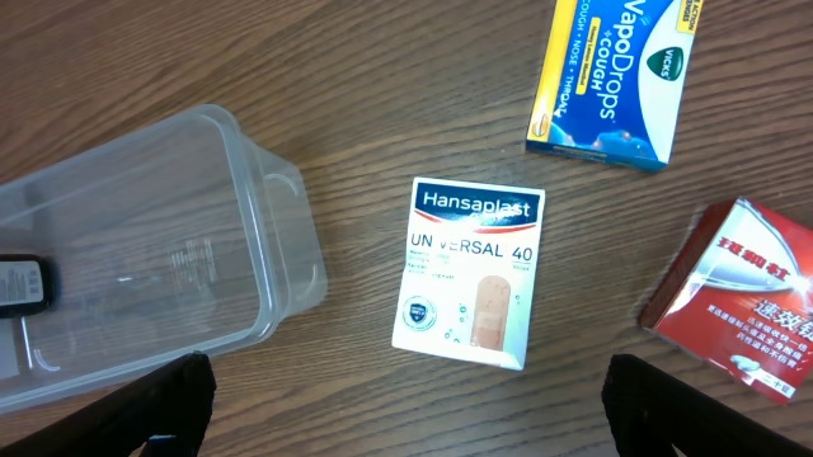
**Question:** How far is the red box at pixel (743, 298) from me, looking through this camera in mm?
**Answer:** 216 mm

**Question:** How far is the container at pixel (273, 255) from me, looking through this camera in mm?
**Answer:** 215 mm

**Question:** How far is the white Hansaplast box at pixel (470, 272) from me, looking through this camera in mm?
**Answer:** 247 mm

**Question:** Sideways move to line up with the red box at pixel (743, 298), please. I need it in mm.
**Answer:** 180 mm right

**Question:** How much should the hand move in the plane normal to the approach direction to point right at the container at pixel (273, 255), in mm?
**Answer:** 68 mm left and 32 mm down

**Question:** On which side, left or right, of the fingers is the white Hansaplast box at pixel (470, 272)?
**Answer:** right

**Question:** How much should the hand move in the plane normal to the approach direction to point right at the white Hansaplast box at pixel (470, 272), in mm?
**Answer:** 40 mm right and 56 mm down

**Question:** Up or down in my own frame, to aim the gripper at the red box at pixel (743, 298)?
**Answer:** down

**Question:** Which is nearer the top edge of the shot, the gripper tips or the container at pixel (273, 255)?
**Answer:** the container at pixel (273, 255)

